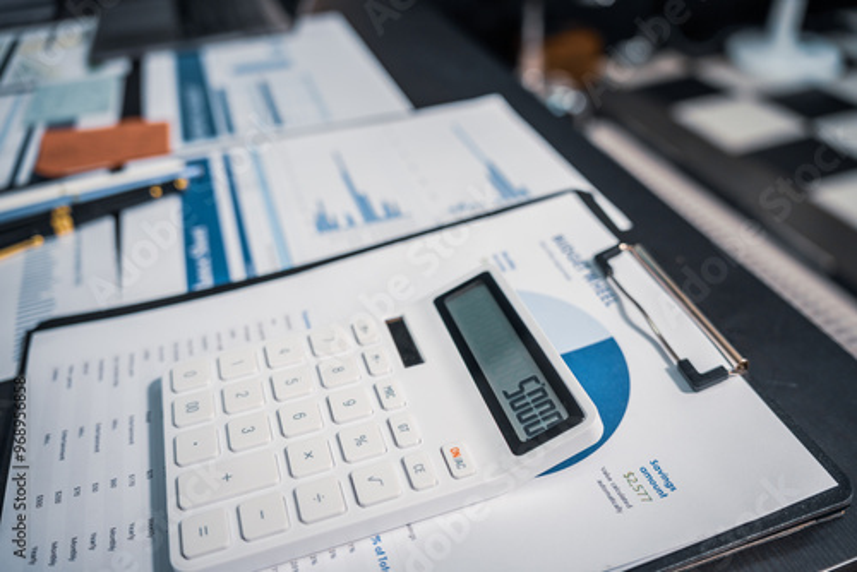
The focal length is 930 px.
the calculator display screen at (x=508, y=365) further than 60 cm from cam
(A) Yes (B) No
B
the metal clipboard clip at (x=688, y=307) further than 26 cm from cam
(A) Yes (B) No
A
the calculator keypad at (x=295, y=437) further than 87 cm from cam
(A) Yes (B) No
B
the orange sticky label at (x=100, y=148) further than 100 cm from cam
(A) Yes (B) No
B
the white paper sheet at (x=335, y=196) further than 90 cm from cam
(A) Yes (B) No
B
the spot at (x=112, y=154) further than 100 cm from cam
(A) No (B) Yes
A
